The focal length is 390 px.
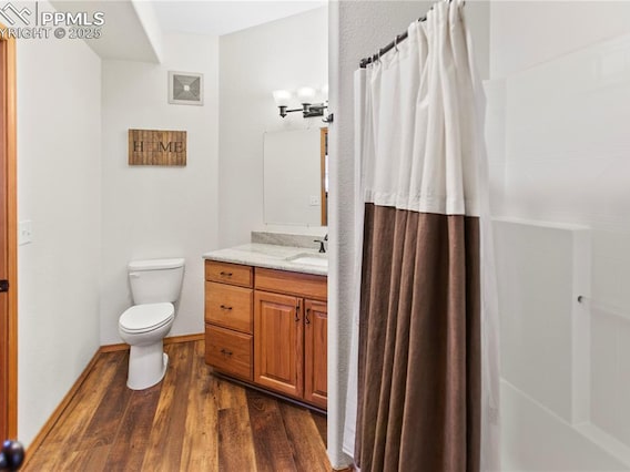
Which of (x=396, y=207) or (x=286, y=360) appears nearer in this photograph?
(x=396, y=207)

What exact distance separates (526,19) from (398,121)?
0.93 m

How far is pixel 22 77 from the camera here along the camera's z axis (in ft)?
5.97

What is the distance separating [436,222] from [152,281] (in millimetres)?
2657

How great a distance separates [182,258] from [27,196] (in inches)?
60.0

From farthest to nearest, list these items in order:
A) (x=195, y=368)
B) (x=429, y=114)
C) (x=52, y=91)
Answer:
(x=195, y=368) → (x=52, y=91) → (x=429, y=114)

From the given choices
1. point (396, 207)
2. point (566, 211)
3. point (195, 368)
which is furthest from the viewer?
point (195, 368)

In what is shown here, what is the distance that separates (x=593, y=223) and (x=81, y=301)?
299 cm

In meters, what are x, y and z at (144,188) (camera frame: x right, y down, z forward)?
(-1.42, -0.39, 3.26)

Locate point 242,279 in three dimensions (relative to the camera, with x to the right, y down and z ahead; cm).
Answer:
(-47, 29, 253)

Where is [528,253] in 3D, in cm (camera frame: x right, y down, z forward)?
(91, 7, 163)

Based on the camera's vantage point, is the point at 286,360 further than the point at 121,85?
No

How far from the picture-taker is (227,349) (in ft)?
8.60

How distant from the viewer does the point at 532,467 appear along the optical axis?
1.55 meters

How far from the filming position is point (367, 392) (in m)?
1.32

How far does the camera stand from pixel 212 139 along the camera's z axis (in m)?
3.38

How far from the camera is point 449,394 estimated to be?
0.98 metres

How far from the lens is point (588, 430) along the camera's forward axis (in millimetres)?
1377

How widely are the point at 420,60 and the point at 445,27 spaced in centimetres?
13

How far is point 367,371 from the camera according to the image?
1335 millimetres

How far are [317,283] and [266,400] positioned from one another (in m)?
0.87

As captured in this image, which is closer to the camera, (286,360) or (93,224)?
(286,360)

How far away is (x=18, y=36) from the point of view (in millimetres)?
1782
